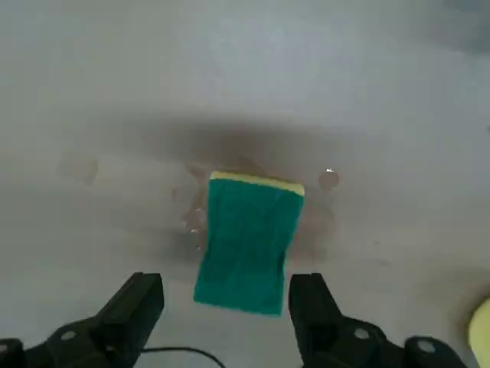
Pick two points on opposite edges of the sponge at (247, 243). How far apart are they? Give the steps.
Actual size: about 5.8 cm
Edges: (208, 237), (286, 249)
Size in the image = sqrt((286 - 208)^2 + (249 - 237)^2) = 79 px
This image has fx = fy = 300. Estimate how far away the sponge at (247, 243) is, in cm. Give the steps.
Distance from the camera = focal length * actual size / size in the image = 300 * 5.8 / 79 = 22.0 cm
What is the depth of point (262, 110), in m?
0.215
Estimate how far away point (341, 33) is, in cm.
19.8
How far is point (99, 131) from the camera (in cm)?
22.2
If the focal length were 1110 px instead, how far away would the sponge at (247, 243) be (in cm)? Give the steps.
Distance from the camera = focal length * actual size / size in the image = 1110 * 5.8 / 79 = 81.5 cm
